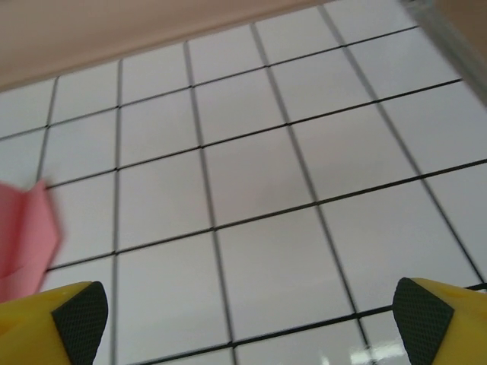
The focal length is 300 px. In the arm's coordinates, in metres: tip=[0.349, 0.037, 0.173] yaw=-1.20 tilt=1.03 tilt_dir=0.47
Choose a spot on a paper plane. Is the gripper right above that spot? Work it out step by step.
Paper plane: pixel (26, 236)
Spot straight below the gripper: (284, 342)
Gap right in the picture: about -0.262 m
Gap up in the picture: about 0.103 m
Picture right, in the arm's axes = (cos(yaw), sin(yaw)) = (cos(-1.20), sin(-1.20)) = (0.362, -0.932)
Picture up, in the arm's axes = (-sin(yaw), cos(yaw)) = (0.932, 0.362)
Move = gap right * picture right + gap up * picture up = -0.262 * (0.362, -0.932) + 0.103 * (0.932, 0.362) = (0.001, 0.281) m
New position = tip + move = (0.349, 0.037) + (0.001, 0.281) = (0.350, 0.318) m
Distance to move = sqrt(0.001^2 + 0.281^2) = 0.281 m
Lined up (within 0.02 m)? 0.281 >= 0.02, so no
